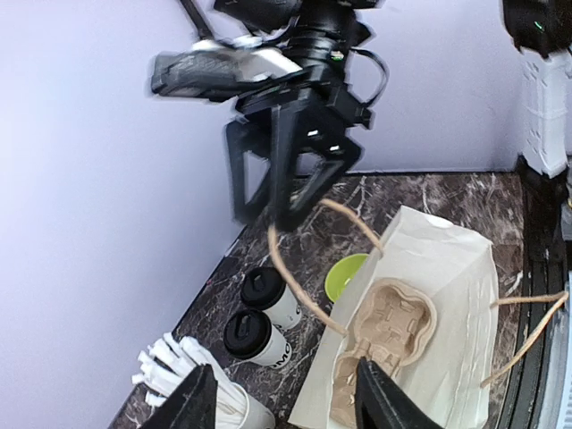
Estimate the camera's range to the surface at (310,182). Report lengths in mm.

206

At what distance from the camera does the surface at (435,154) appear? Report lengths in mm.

718

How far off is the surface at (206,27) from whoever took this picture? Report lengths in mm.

744

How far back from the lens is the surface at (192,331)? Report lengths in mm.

682

